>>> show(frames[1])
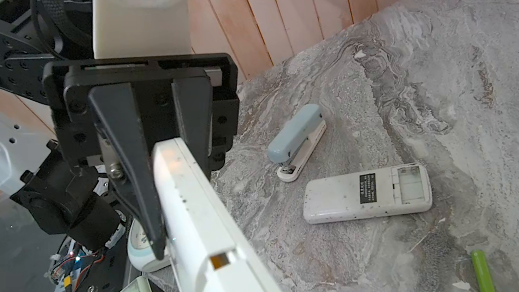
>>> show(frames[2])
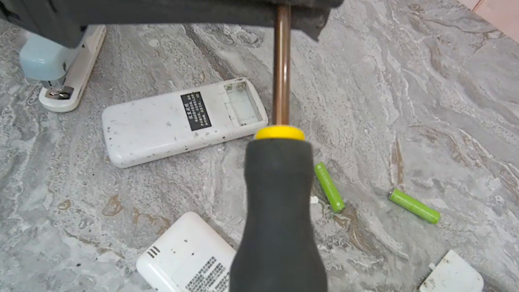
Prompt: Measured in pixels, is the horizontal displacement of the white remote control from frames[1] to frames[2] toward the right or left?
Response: left

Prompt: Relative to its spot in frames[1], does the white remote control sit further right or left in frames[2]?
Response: left

